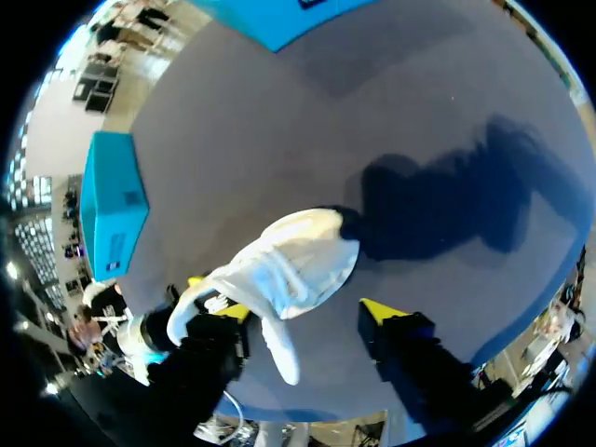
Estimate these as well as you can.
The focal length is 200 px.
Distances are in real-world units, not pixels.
pixel 160,326–pixel 347,367 distance - 31 centimetres
depth reading for pixel 393,71 - 17 centimetres
pixel 149,155 depth - 31 centimetres
estimated 3D distance, pixel 438,225 to pixel 447,265 - 5 centimetres
